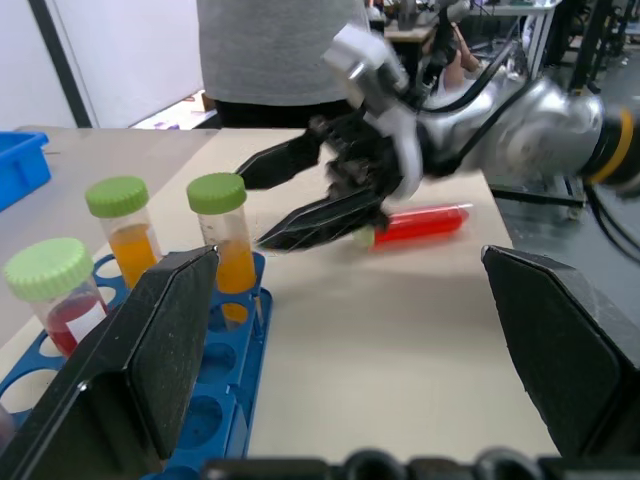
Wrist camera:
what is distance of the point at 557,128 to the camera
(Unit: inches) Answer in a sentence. Its depth is about 10.6 inches.
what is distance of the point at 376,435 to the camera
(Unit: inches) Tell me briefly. Depth: 8.8 inches.
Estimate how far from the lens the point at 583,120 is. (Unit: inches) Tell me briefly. About 10.5 inches.
